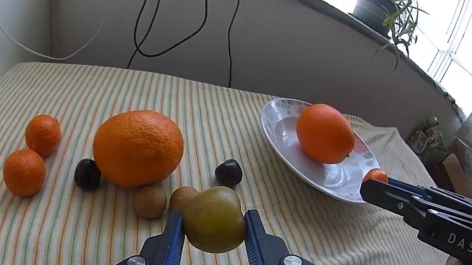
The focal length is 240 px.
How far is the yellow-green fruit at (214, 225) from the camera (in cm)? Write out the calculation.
Actual size: about 3.1 cm
Opposite edges: (205, 190), (222, 253)
Size in pixels = sqrt((222 - 205)^2 + (253 - 190)^2) = 65 px
Distance from the camera = focal length * actual size / size in pixels = 240 * 3.1 / 65 = 11.4 cm
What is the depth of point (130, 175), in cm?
16.2
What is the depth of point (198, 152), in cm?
24.4
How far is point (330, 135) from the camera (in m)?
0.240
